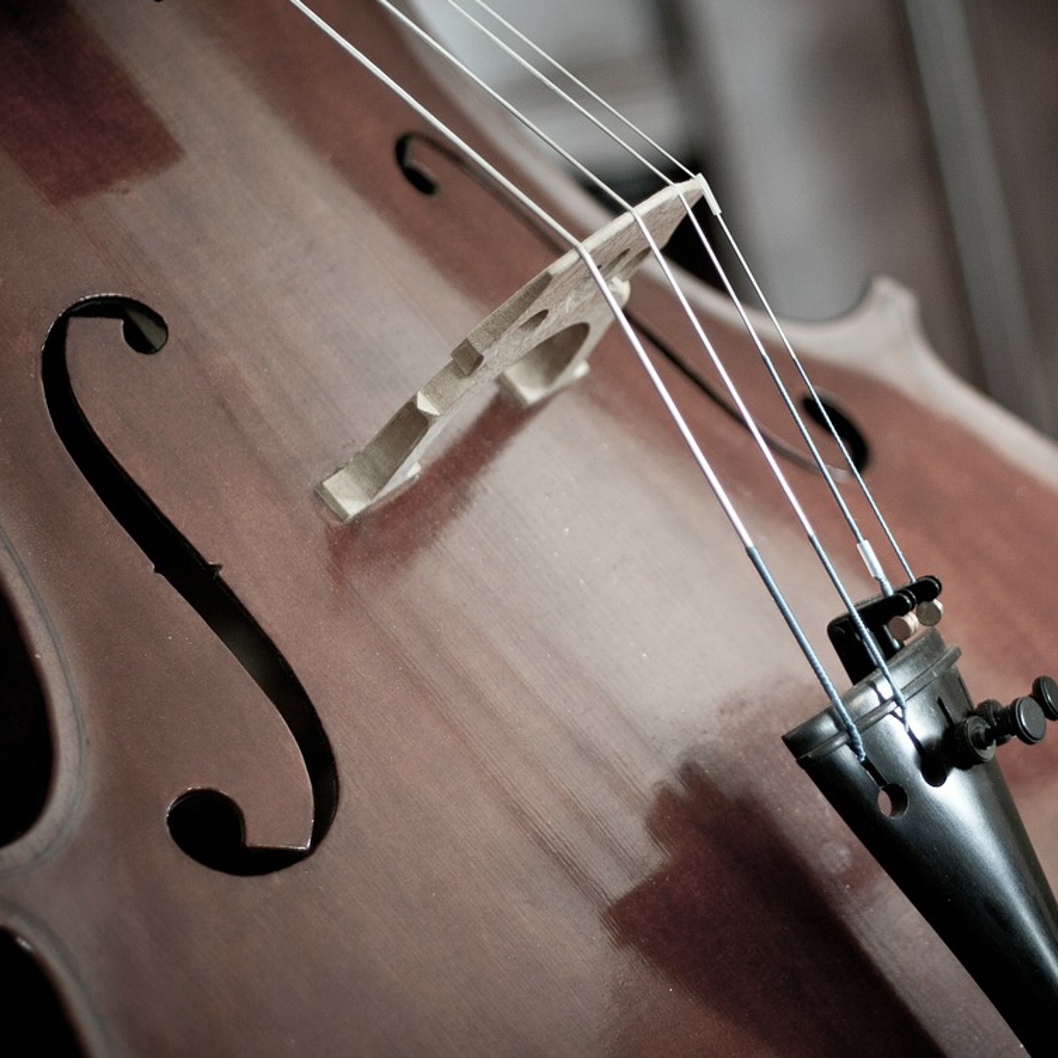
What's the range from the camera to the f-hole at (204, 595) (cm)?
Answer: 33.2cm
